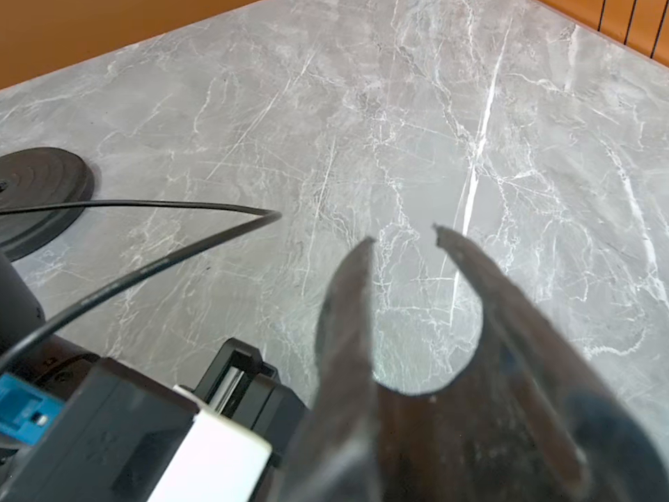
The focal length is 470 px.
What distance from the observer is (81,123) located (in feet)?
1.646

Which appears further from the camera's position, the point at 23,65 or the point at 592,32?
the point at 23,65

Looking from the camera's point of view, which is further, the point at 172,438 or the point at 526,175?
the point at 526,175

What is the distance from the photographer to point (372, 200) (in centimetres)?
36.3

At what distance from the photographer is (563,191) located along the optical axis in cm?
32.5

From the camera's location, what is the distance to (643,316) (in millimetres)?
257

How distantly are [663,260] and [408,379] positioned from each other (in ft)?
0.602

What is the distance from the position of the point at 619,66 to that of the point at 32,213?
1.683 ft

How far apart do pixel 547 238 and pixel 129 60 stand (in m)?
0.488

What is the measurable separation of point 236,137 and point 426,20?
250 millimetres

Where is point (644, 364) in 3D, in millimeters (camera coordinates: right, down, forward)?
(177, 62, 242)

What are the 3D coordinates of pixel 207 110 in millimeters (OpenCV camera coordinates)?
(-114, -128, 477)

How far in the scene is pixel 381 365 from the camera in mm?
283

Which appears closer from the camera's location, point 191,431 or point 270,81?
point 191,431

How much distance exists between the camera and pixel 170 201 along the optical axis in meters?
0.410

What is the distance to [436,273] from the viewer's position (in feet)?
1.020

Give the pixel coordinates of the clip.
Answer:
(474, 412)

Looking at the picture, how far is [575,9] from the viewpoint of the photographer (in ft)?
1.608
